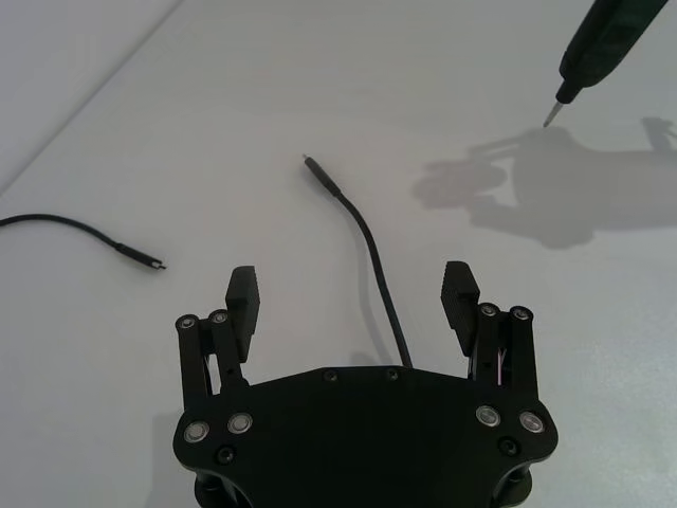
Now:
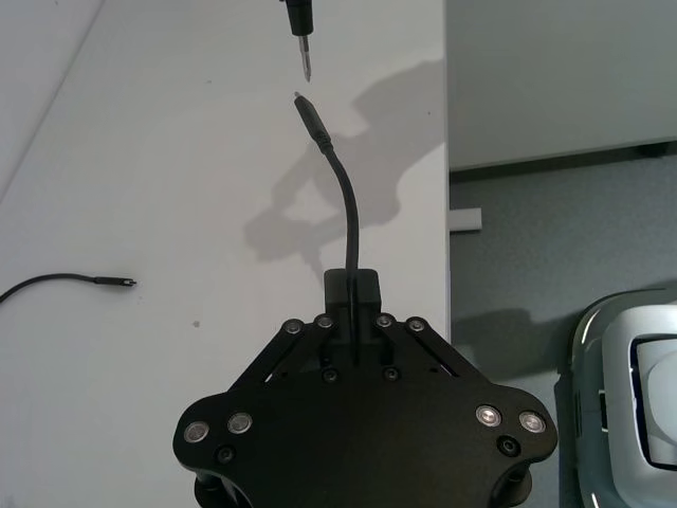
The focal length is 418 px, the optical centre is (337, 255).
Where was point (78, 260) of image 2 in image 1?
[185, 257]
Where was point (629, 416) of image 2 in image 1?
out of view
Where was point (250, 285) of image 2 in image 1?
hidden
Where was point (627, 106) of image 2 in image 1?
out of view
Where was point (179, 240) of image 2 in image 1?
[331, 284]
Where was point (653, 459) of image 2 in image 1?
out of view
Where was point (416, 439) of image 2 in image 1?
on the gripper
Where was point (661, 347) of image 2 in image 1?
out of view
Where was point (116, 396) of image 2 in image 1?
hidden
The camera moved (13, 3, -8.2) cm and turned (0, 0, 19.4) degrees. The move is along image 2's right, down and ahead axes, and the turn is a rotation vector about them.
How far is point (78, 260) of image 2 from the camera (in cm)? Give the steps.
In image 1: (185, 257)
Lens distortion: small
Corrected for the turn = (185, 257) rotated by (0, 0, -19.4) degrees = (194, 307)
Shift in x = 194 − 78 = 116 px
Pixels from centre = 194 − 337 = -143 px
Depth = (focal length × move right − pixels from centre × move ahead) / shift = (418 × 13 − (-143) × (-8.2)) / 116 = (5434 − 1172.6) / 116 = 4261.4 / 116 = 36.7 cm
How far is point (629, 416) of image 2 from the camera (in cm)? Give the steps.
In image 1: out of view, so can't triangulate
Depth by eye ≈ 75.2 cm
